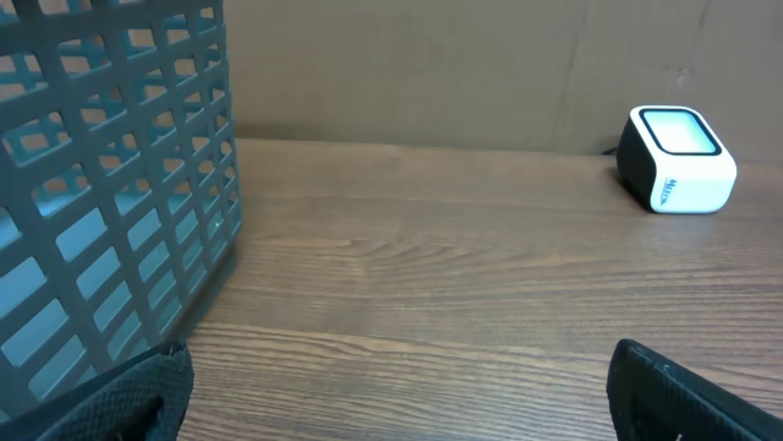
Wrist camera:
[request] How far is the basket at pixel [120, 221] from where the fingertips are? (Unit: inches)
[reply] 6.9 inches
